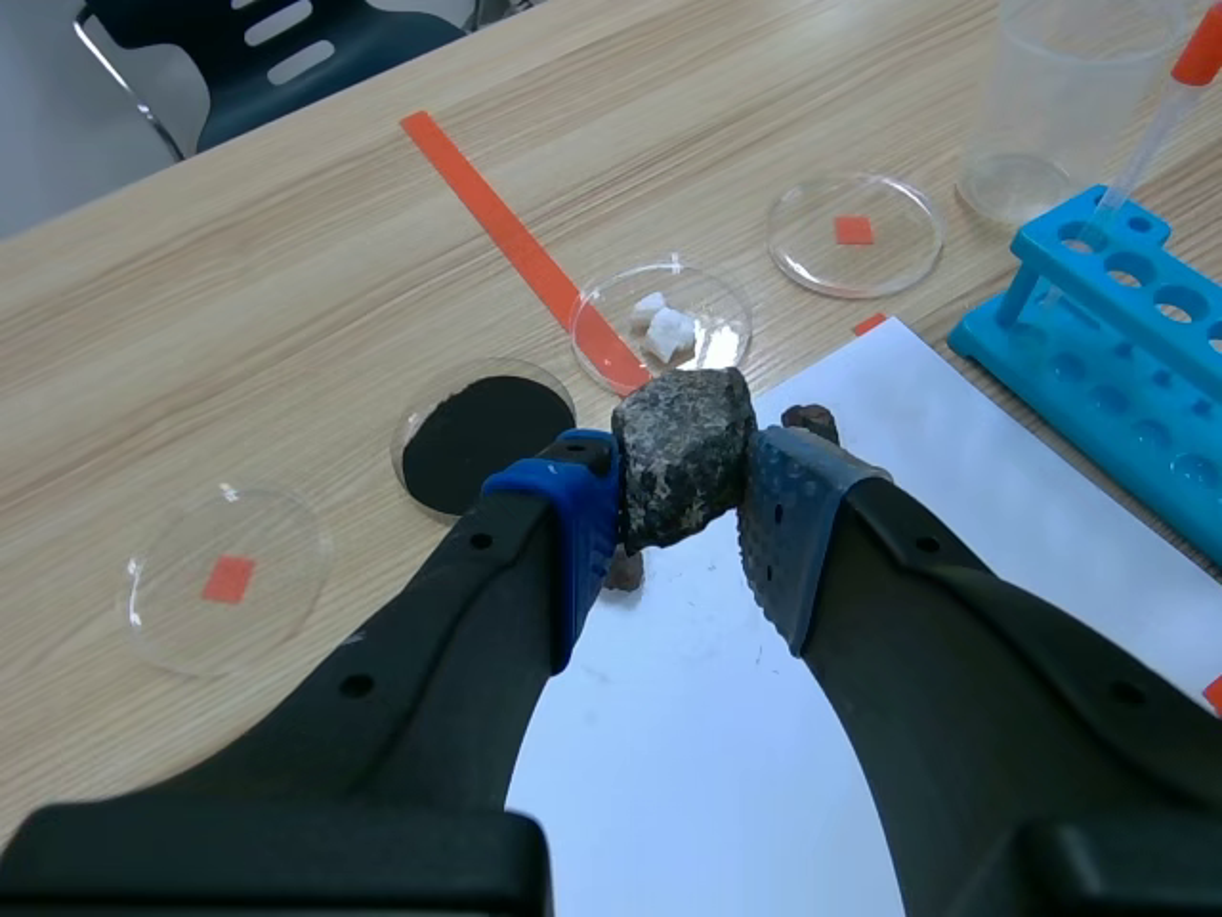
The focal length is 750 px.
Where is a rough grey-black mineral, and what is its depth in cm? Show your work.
Pixel: (684, 428)
Endpoints: (679, 371), (692, 533)
Apparent size = √((692 - 679)² + (533 - 371)²) = 163 px
True size ≈ 3.3 cm
Depth = focal length · true size / apparent size = 750 · 3.3 / 163 = 15.2 cm
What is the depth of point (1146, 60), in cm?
30.7
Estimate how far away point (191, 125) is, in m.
0.939
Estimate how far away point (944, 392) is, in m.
0.339
